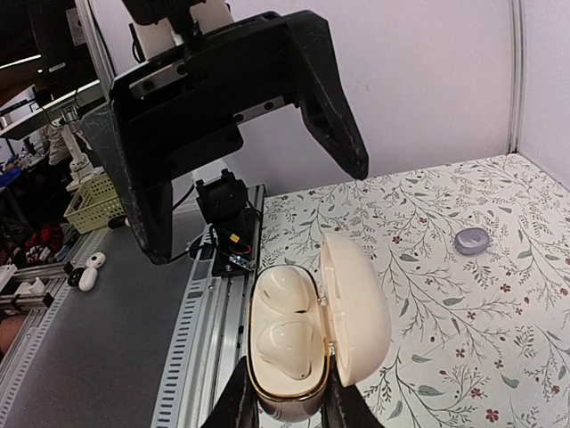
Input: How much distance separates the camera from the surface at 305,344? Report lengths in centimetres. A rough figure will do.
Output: 7 centimetres
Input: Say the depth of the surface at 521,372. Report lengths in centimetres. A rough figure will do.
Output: 25 centimetres
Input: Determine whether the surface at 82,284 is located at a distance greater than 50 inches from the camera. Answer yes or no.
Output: no
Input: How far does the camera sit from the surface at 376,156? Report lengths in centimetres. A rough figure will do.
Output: 74 centimetres
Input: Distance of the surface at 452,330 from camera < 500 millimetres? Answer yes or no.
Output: yes
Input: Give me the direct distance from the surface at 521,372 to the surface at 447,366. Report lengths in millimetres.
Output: 100 millimetres
